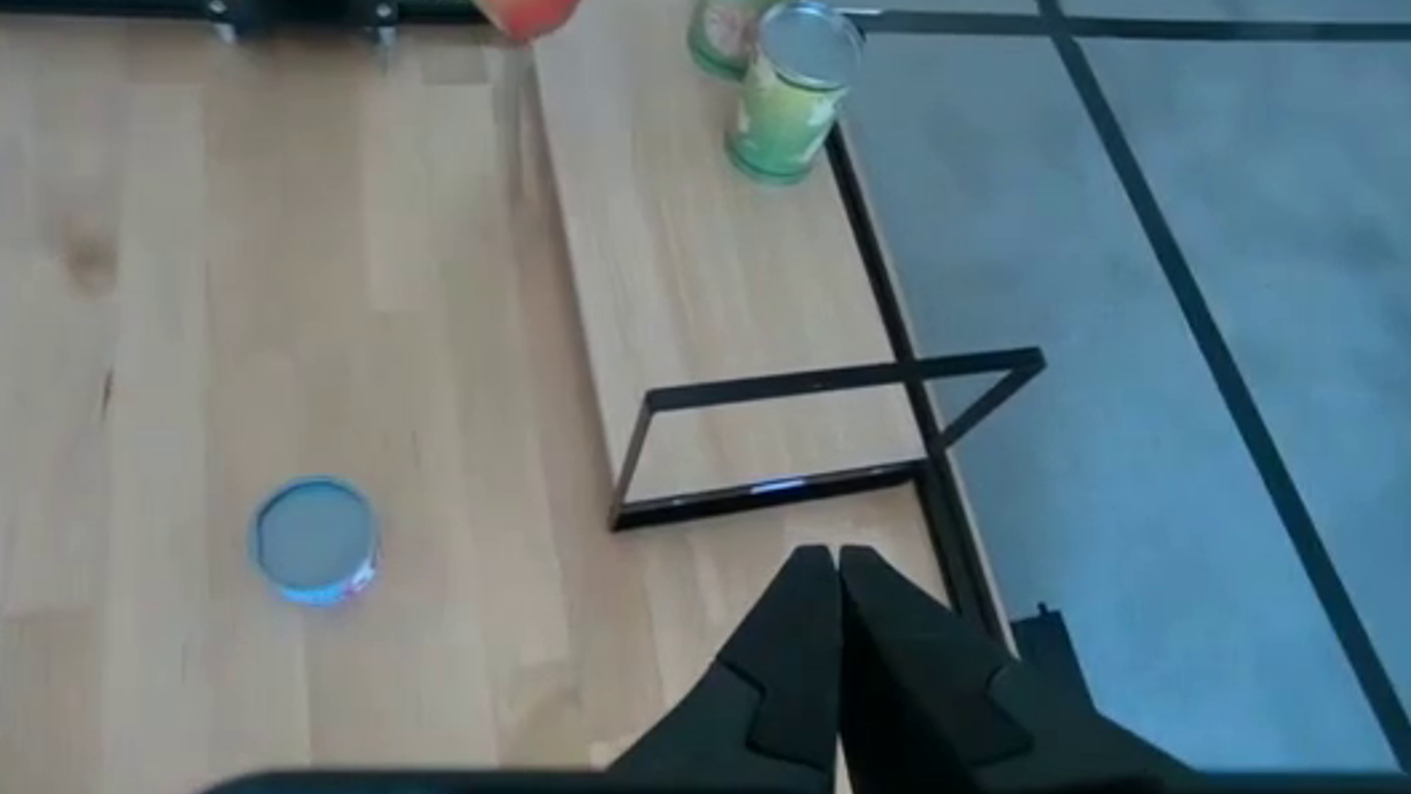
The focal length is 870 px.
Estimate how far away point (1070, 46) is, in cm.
217.9
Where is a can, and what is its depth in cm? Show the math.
Position in the image: (805, 62)
Edges: (747, 78), (836, 105)
Size in the image = sqrt((836 - 747)**2 + (105 - 78)**2) = 93 px
Actual size ~ 5.9 cm
Depth = focal length * actual size / size in the image = 870 * 5.9 / 93 = 55.2 cm
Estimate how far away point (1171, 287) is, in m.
1.92
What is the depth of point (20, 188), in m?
0.53
